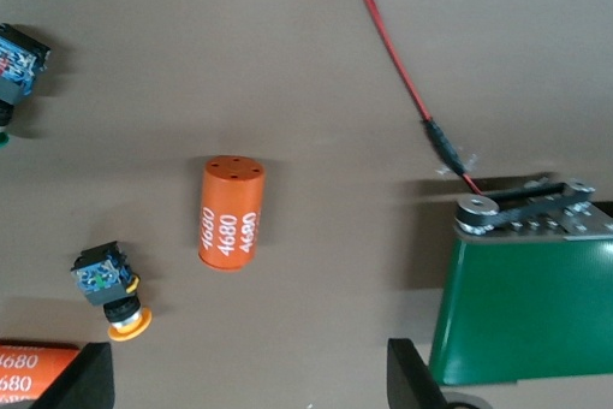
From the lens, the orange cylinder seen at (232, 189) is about 33 centimeters away.
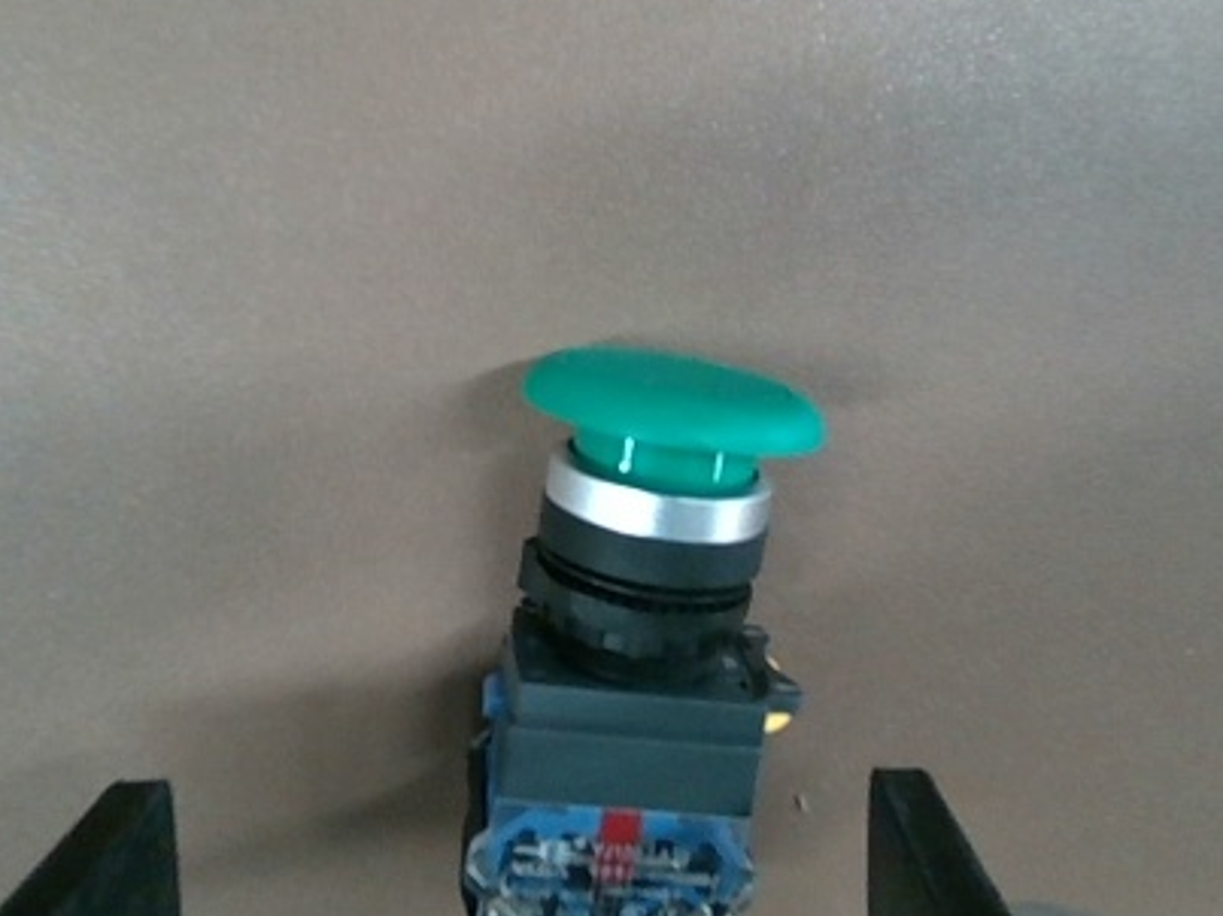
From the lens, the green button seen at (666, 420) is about 14 centimeters away.
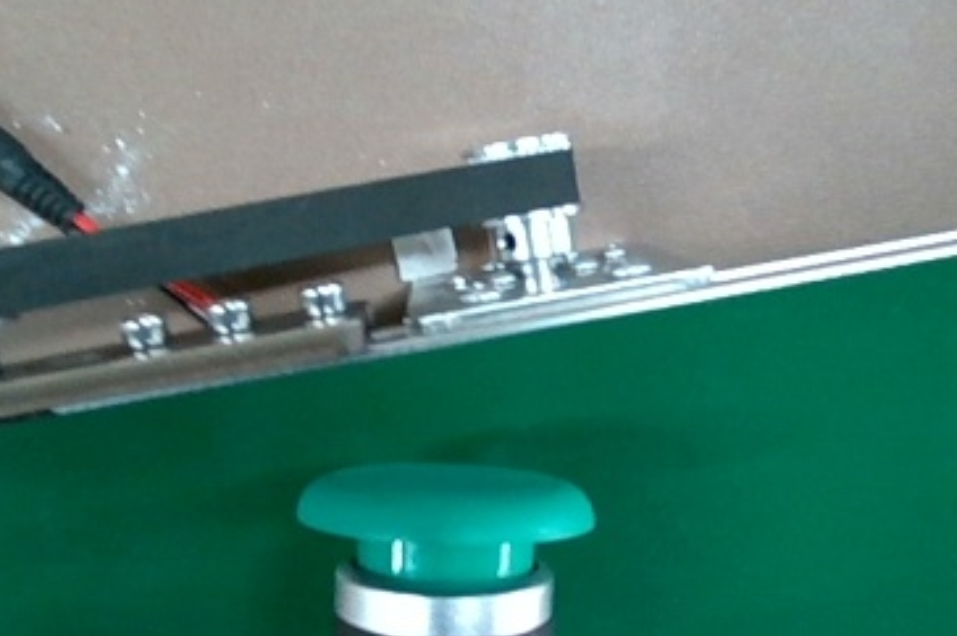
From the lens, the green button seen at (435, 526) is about 13 centimeters away.
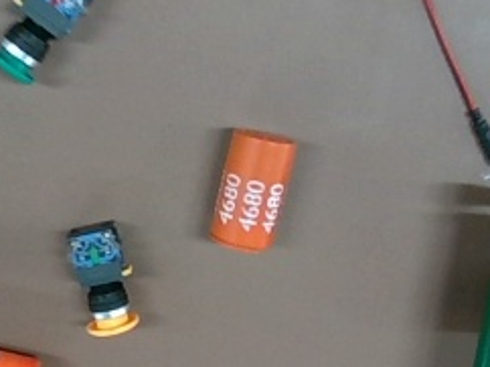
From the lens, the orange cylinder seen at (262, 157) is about 53 centimeters away.
